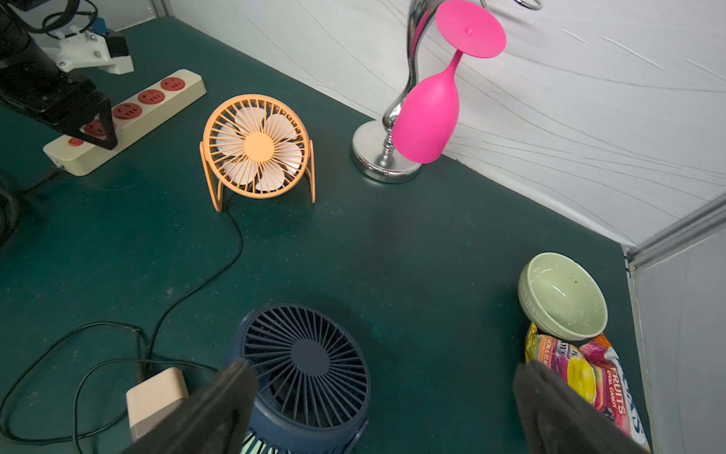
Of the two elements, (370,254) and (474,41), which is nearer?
(474,41)

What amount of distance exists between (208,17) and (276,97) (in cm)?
26.7

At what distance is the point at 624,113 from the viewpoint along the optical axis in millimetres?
426

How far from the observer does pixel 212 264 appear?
1.267ft

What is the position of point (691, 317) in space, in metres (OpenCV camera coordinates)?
(0.526, 0.135, 0.409)

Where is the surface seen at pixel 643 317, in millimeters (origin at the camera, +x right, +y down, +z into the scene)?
(523, 157, 483)

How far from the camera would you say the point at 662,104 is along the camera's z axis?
39.8 centimetres

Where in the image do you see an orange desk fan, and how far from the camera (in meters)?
[257,144], 0.396 meters

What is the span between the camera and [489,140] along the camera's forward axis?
550mm

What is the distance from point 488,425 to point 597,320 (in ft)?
0.685

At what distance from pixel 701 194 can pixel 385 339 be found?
604mm

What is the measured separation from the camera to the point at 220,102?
572 millimetres

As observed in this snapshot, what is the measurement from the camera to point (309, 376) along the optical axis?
0.238m

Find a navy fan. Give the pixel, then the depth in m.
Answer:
(306, 360), 0.249 m

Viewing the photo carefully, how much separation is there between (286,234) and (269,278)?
0.071m

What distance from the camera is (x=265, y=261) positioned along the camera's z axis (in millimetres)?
401

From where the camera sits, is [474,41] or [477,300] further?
[477,300]

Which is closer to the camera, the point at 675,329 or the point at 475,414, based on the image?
the point at 475,414

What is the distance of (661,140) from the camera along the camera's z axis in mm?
426
